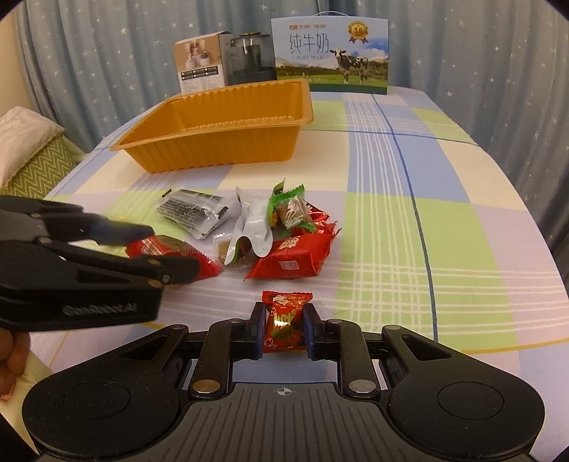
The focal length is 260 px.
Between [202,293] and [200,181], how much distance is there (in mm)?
171

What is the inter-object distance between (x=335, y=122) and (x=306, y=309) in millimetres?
381

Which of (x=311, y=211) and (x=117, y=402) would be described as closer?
(x=117, y=402)

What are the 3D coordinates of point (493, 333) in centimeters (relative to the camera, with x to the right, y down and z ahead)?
(15.4, 6.4, 14.3)

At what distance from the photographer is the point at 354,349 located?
0.075 metres

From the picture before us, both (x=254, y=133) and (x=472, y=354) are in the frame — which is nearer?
(x=472, y=354)

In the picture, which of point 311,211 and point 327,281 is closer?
point 327,281

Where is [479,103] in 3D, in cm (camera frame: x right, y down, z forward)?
(64.6, -47.1, 60.7)

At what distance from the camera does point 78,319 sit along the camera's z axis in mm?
72

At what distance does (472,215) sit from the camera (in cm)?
22.9

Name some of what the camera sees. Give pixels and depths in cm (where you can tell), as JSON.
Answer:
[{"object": "empty orange tray", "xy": [228, 142], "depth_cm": 29.5}, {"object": "cushion", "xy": [21, 142]}, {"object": "flat red packet", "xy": [171, 249]}, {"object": "milk carton box", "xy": [331, 57], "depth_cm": 50.1}, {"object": "small red candy", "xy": [283, 320], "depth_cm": 12.9}]

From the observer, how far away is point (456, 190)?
0.854ft

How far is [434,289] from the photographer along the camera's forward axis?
0.581 feet

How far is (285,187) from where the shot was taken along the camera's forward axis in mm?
285

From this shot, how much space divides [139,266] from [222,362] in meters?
0.074

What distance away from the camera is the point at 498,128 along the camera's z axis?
69.0 centimetres

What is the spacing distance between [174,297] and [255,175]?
0.176m

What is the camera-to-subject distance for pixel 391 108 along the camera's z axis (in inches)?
18.13
